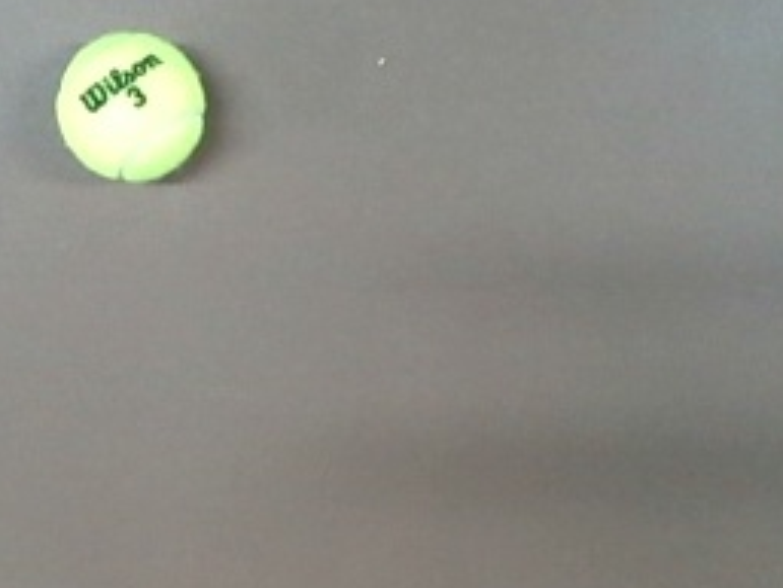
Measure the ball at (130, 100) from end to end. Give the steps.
Physical size ≈ 6.5 cm
Opposite edges: (122, 177), (138, 32)
Size in pixels = √((138 - 122)² + (177 - 32)²) = 146 px
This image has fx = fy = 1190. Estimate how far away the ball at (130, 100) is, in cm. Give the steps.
Distance = focal length · physical size / size in pixels = 1190 · 6.5 / 146 = 53.0 cm
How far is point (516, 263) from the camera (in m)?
0.599
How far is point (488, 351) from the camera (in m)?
0.608
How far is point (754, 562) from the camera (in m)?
0.631
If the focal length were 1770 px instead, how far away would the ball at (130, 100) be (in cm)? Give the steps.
Distance = focal length · physical size / size in pixels = 1770 · 6.5 / 146 = 78.8 cm
